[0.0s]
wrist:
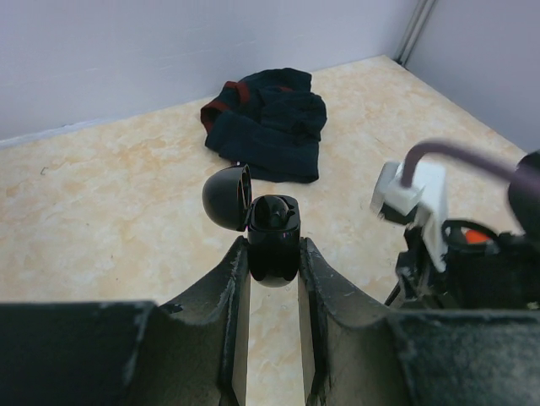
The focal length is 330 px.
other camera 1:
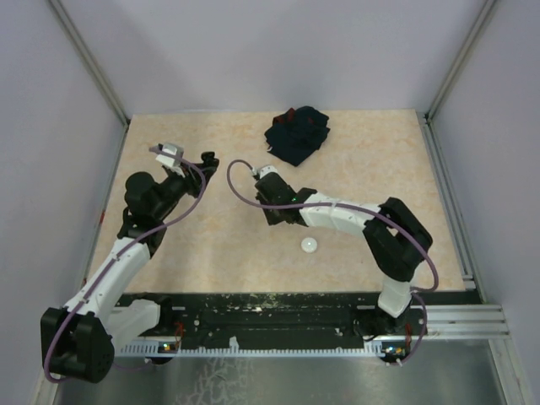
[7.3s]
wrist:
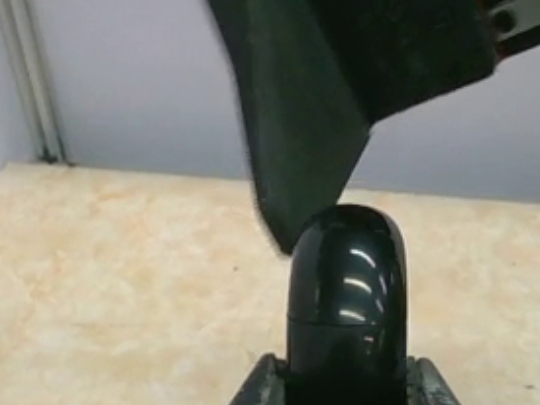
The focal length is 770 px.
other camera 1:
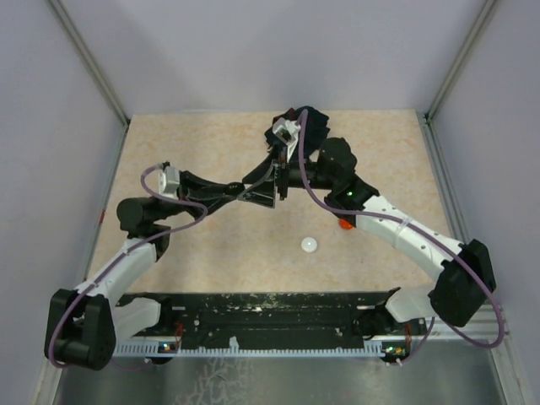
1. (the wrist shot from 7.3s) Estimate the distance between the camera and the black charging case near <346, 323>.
About 4.7 in
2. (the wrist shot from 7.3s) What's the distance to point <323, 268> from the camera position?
About 4.9 in
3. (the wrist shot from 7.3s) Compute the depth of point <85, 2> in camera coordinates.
About 36.0 in
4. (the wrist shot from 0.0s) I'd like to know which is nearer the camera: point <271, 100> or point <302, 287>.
Point <302, 287>
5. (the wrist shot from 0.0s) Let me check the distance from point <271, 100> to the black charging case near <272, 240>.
About 18.4 in
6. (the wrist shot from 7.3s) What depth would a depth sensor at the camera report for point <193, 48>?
About 35.5 in
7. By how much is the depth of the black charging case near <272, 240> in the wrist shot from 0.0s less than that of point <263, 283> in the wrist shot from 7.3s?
22.8 in
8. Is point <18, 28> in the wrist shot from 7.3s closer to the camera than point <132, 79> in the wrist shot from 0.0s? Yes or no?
No
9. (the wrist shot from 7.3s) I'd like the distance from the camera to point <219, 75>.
About 35.7 in
